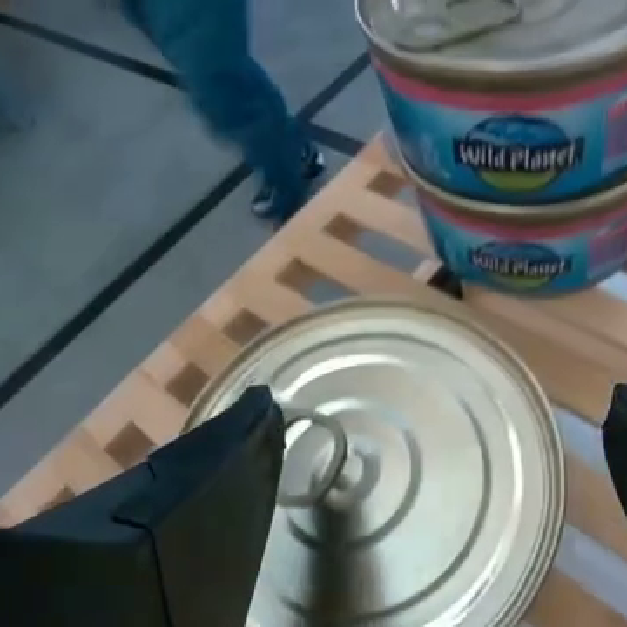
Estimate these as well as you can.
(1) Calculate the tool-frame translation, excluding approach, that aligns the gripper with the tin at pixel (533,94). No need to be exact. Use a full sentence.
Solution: The in-plane displacement from the gripper axis to the tin at pixel (533,94) amounts to 2 cm to the right and 6 cm up.
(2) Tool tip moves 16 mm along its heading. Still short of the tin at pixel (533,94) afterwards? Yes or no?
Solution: Yes
